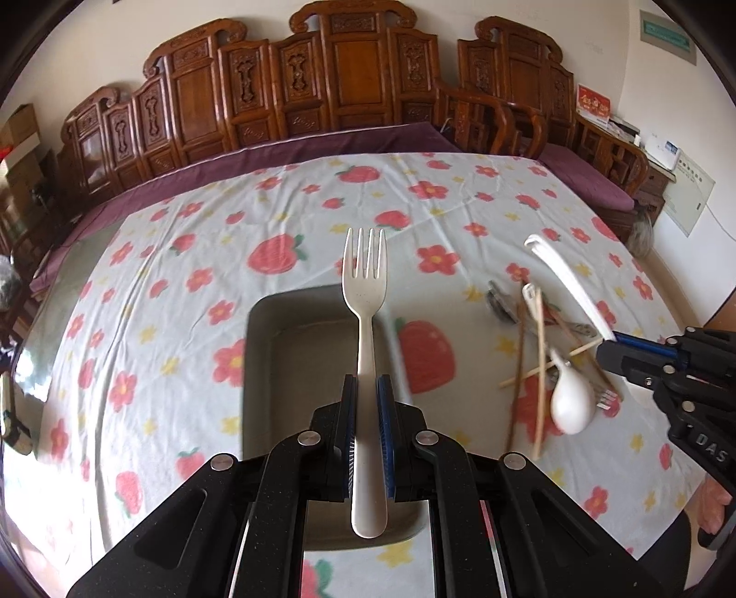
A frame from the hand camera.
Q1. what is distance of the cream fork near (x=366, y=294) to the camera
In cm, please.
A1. 16.0 cm

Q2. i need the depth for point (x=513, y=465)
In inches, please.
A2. 2.5 in

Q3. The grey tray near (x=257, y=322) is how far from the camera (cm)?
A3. 24.0 cm

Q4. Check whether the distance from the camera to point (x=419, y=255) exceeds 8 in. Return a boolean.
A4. True

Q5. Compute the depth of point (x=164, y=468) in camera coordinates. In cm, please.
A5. 19.2 cm

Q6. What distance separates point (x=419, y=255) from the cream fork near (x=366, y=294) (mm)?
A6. 208 mm

